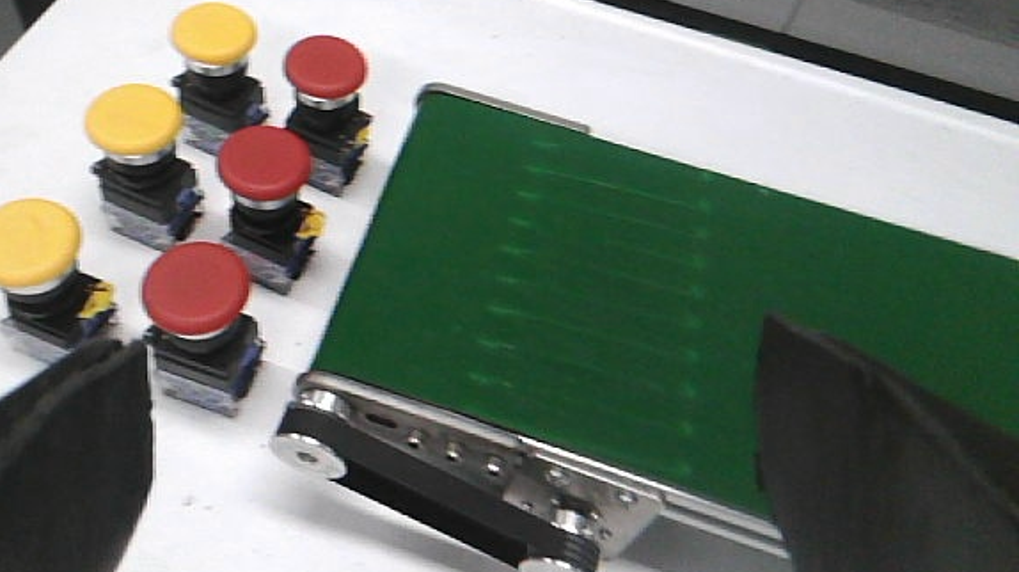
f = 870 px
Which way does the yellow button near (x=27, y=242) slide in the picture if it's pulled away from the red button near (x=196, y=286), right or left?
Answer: left
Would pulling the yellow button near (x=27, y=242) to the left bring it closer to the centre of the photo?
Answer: no
